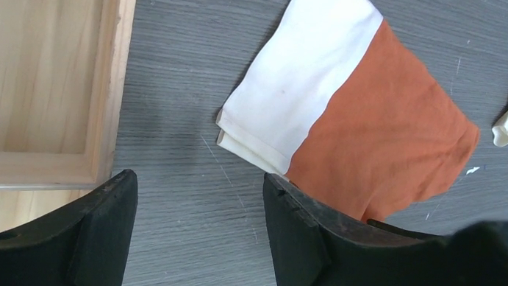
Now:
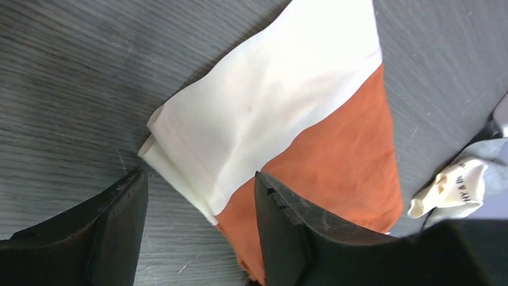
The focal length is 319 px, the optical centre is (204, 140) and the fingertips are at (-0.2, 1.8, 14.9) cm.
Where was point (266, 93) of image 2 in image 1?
[292, 77]
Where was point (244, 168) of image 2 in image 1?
[294, 135]
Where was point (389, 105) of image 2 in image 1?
[413, 48]
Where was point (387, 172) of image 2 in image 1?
[439, 104]
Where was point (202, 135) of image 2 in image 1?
[254, 120]
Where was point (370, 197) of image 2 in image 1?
[430, 130]
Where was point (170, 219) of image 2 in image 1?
[250, 179]
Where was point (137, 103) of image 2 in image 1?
[205, 103]
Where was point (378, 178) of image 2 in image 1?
[432, 112]
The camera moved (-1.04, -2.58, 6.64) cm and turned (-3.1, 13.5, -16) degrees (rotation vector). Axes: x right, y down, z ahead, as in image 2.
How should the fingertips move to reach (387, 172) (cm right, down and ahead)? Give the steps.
Match in image 1: (439, 104)
Lens distortion: small
Without the rotation = (439, 104) rotated by (3.1, -13.5, 16) degrees = (343, 141)
Disparity in x = 343 - 387 = -44 px
Pixels from centre = 343 - 204 = 139 px
Depth = (focal length * move right - pixels from centre * move ahead) / disparity = (319 * (-1.04) - 139 * 6.64) / (-44) = (-331.76 - 922.96) / (-44) = -1254.72 / (-44) = 28.5 cm
Right of the camera: about 16.5 cm
Down from the camera: about 2.9 cm
Offset = (right, down, depth) - fingertips = (16.5, 2.9, 28.5) - (-0.2, 1.8, 14.9) = (16.7, 1.1, 13.6) cm
Between the fingers? no
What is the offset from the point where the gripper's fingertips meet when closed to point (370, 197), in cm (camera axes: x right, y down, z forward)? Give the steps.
Match in image 1: (430, 130)
Lens distortion: small
Without the rotation = (430, 130) rotated by (3.1, -13.5, 16) degrees = (329, 161)
Disparity in x = 329 - 370 = -41 px
Pixels from centre = 329 - 204 = 125 px
Depth = (focal length * move right - pixels from centre * move ahead) / disparity = (319 * (-1.04) - 125 * 6.64) / (-41) = (-331.76 - 830) / (-41) = -1161.76 / (-41) = 28.3 cm
Right of the camera: about 14.9 cm
Down from the camera: about 5.0 cm
Offset = (right, down, depth) - fingertips = (14.9, 5.0, 28.3) - (-0.2, 1.8, 14.9) = (15.1, 3.2, 13.4) cm
Between the fingers? no
